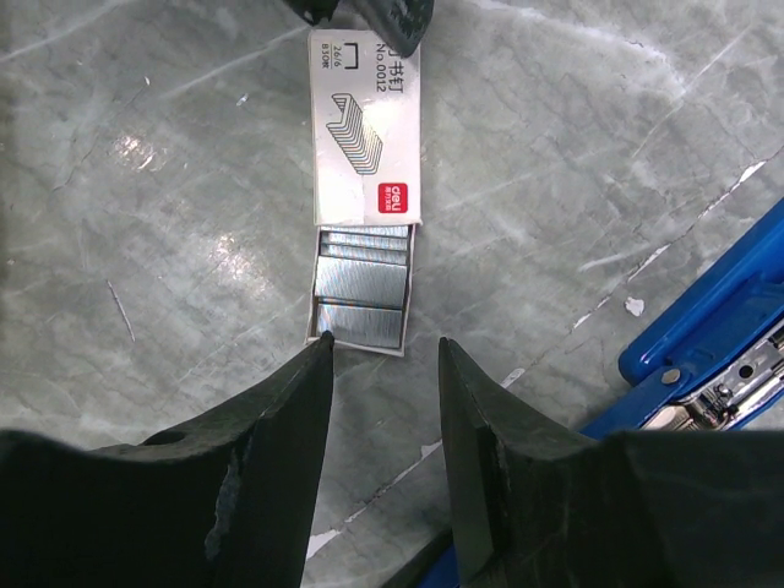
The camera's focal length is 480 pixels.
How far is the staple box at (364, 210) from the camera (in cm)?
14.3
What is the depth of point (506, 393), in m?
0.099
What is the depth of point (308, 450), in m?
0.112
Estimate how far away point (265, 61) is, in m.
0.147
